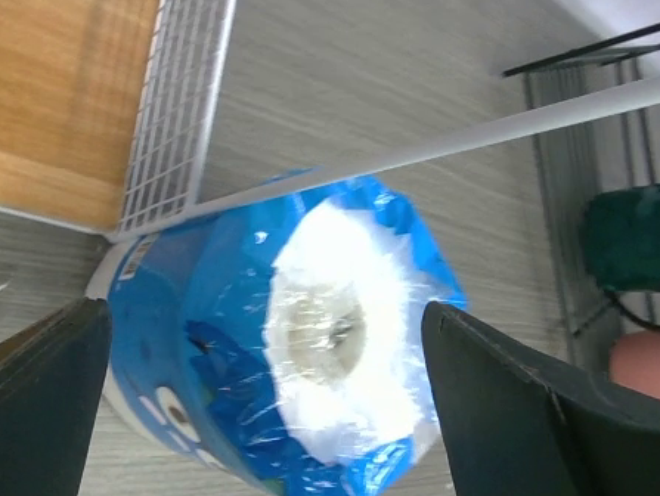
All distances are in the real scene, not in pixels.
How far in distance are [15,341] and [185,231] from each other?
0.277 feet

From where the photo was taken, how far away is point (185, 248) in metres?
0.180

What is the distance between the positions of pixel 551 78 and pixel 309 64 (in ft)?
0.897

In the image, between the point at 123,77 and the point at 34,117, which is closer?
the point at 34,117

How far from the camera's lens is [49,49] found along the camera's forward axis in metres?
0.230

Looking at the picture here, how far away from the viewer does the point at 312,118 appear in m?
0.335

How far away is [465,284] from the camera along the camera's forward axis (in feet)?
1.368

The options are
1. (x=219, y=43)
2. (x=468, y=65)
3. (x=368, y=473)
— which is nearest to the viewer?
(x=368, y=473)

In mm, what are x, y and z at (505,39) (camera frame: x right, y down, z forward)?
(140, -167, 476)

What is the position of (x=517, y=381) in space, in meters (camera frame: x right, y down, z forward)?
(0.030, 0.022, 0.097)

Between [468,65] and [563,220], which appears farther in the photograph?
[563,220]

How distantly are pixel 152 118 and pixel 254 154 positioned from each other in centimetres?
7.6

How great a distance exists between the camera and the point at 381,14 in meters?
0.382

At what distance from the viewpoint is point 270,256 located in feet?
0.534

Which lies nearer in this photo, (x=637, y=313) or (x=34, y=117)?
(x=34, y=117)

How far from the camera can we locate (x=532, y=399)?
0.091m

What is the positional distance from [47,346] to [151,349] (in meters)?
0.072

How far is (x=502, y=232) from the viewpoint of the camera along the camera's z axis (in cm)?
45.2

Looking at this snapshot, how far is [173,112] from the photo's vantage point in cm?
22.2

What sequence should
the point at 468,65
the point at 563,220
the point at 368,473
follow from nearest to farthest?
the point at 368,473
the point at 468,65
the point at 563,220

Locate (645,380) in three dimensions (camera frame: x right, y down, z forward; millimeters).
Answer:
(254, 107, 488)

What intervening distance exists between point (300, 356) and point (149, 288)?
0.055 m

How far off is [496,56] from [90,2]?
1.070 feet
